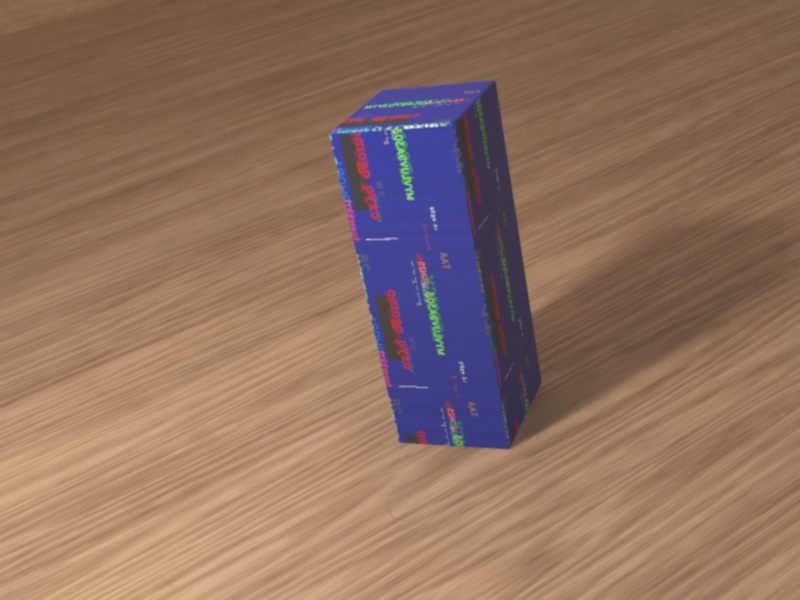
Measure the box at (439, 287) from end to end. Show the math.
True size ≈ 20.4 cm
Opposite edges: (409, 88), (464, 446)
Apparent size = √((464 − 409)² + (446 − 88)²) = 362 px
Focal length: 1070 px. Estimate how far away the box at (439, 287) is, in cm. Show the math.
Distance = focal length × true size / apparent size = 1070 × 20.4 / 362 = 60.3 cm
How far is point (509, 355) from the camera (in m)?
0.601
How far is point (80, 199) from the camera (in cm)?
120.1
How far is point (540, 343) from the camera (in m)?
0.705
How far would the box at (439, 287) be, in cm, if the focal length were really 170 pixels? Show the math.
Distance = focal length × true size / apparent size = 170 × 20.4 / 362 = 9.6 cm
